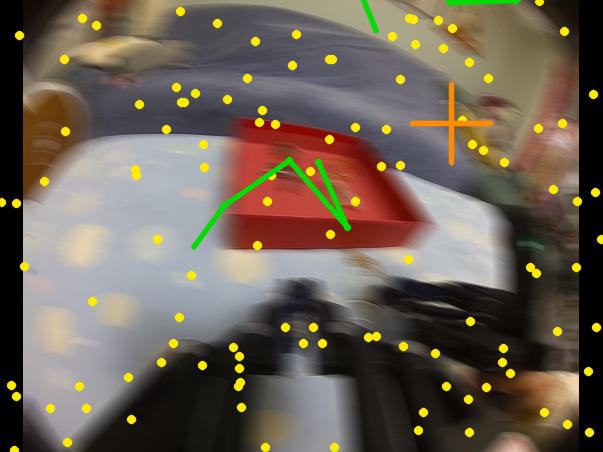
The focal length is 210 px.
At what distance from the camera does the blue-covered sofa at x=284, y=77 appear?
About 88.4 centimeters
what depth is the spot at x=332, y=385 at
About 14.6 centimeters
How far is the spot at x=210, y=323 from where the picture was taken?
About 15.6 centimeters
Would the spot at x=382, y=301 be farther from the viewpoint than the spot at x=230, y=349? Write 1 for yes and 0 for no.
1
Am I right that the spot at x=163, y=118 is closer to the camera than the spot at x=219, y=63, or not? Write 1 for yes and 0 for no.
1
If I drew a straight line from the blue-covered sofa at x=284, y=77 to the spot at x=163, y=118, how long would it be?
About 62.1 centimeters
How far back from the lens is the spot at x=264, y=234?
About 20.2 centimeters
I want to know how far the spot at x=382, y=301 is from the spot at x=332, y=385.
About 8.9 centimeters
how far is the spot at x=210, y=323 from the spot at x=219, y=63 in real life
About 125.8 centimeters
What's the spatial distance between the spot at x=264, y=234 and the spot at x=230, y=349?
About 14.3 centimeters
